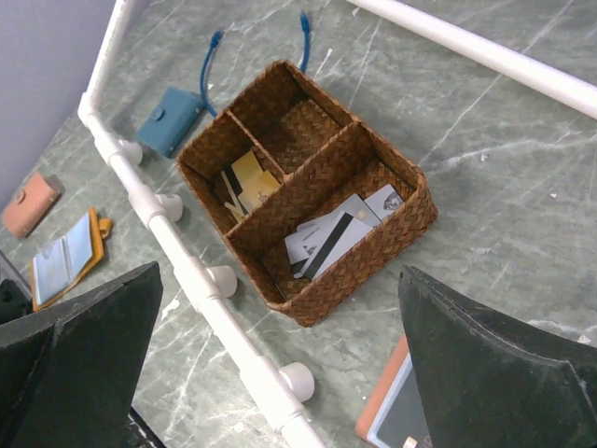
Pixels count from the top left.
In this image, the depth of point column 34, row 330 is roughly 8.2cm.
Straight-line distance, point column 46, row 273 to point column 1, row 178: 27.9cm.
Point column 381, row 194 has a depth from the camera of 45.8cm.
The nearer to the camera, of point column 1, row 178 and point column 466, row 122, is point column 466, row 122.
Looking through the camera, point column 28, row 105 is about 76.4cm away.
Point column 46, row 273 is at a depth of 64.3cm.
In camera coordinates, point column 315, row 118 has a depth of 54.1cm.
